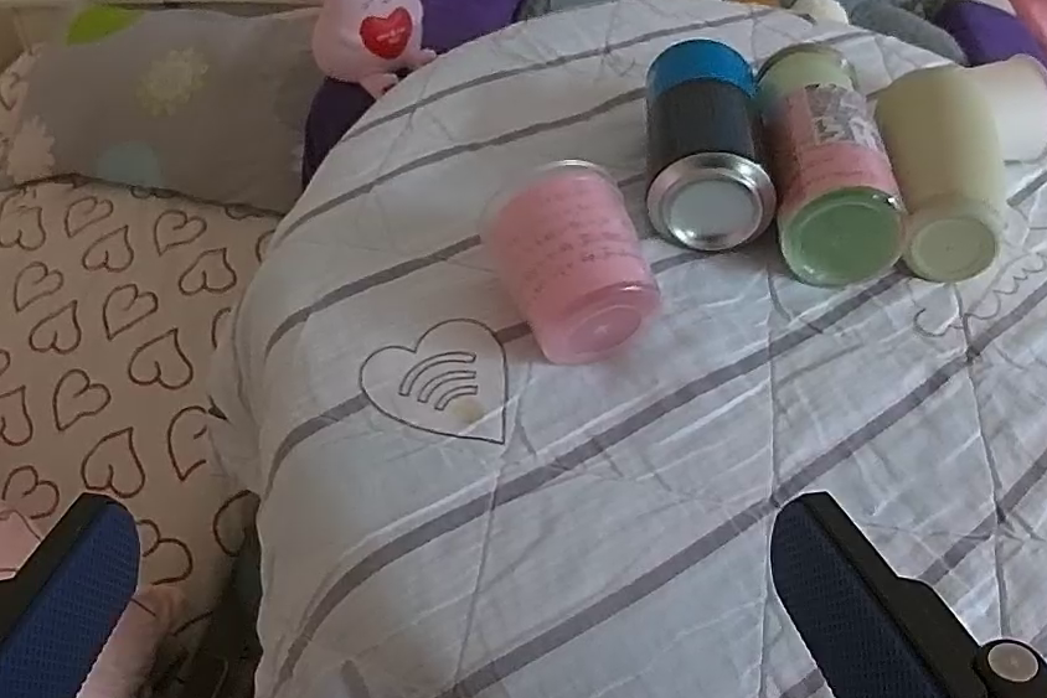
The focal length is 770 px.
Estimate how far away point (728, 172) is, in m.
0.337
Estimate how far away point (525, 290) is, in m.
0.316
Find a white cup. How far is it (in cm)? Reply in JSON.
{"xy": [1021, 93], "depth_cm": 37.0}
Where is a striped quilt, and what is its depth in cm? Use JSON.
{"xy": [517, 614], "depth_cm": 25.5}
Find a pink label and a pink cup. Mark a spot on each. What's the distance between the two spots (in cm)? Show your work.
Pink label: pixel (828, 144), depth ≈ 33.6 cm
Pink cup: pixel (560, 233), depth ≈ 31.4 cm
Difference in the image plane ≈ 14.6 cm
Depth difference = 33.6 - 31.4 = 2.2 cm
Distance = sqrt(difference in the image plane^2 + depth difference^2) = sqrt(14.6^2 + 2.2^2) = 14.8 cm
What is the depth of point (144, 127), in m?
1.078
